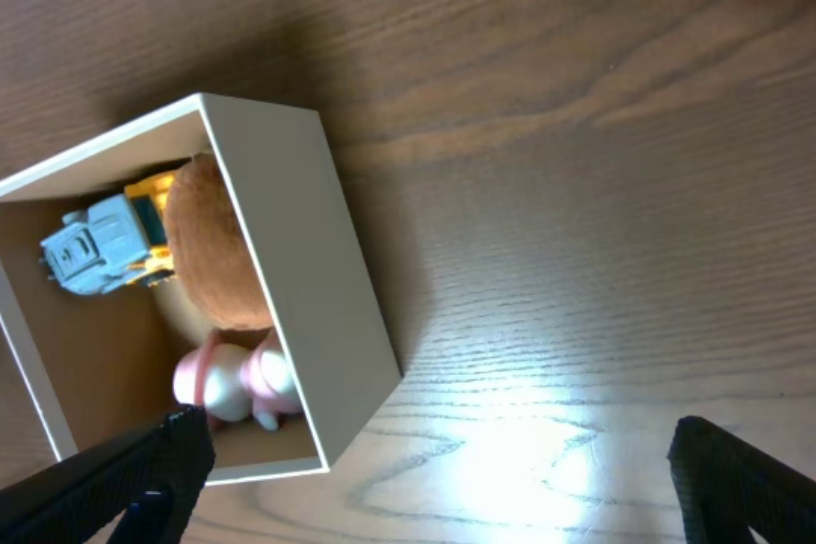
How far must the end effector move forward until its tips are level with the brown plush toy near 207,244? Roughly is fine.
It's 16 cm.
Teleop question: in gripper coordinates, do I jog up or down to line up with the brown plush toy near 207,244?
Move down.
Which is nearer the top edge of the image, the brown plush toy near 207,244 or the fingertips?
The brown plush toy near 207,244 is nearer the top of the image than the fingertips.
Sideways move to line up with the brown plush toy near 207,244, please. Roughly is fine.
Just about 12 cm to the left.
